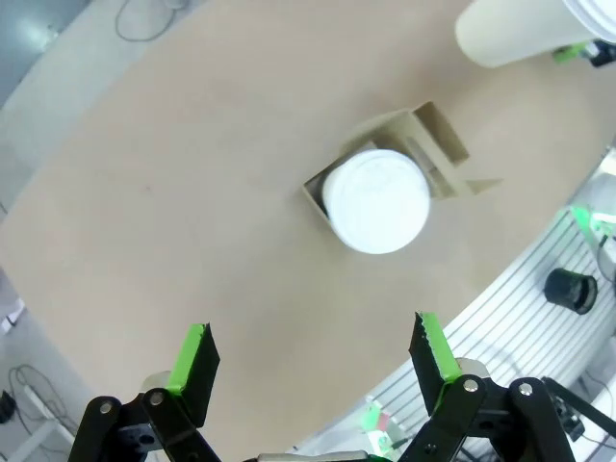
[request] What depth does the camera see the point at (370,165) at? Roughly is fine.
[reply] 0.27 meters.
[request] Are the camera and the point at (336,280) separated by more than 0.36 meters?
[reply] Yep.
[request] Checking: how far is the point at (370,165) from the point at (132,99)? Roughly is fine.
[reply] 0.37 meters.
[request] distance from the point at (204,294) to the point at (81,75)? Roughly is fine.
[reply] 1.48 meters.
[request] Which is closer: the point at (534,344), the point at (94,53)?
[reply] The point at (534,344).
[request] How far from the camera would you say the point at (132,99) is? Roughly is fine.
[reply] 0.43 meters.
[request] What distance is the point at (204,294) from the camera at? Roughly is fine.
[reply] 0.46 meters.
[request] please estimate depth for the point at (81,75)
Roughly is fine.
[reply] 1.27 meters.
